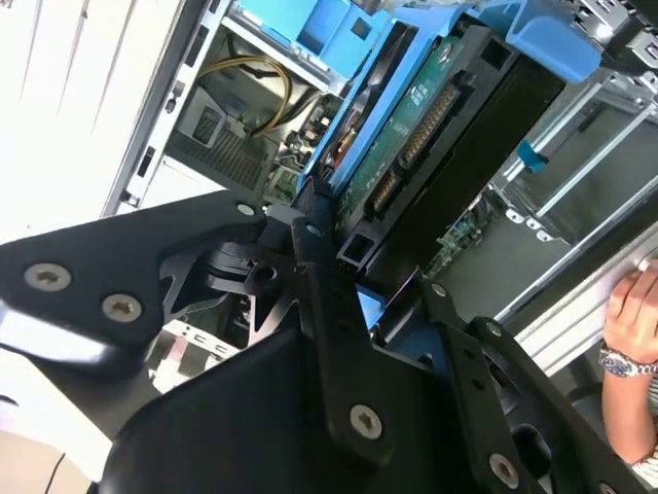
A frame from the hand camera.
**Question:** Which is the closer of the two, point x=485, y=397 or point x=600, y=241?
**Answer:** point x=485, y=397

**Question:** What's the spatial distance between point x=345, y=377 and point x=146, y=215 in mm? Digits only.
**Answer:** 55

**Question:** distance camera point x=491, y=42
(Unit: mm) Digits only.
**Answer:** 95

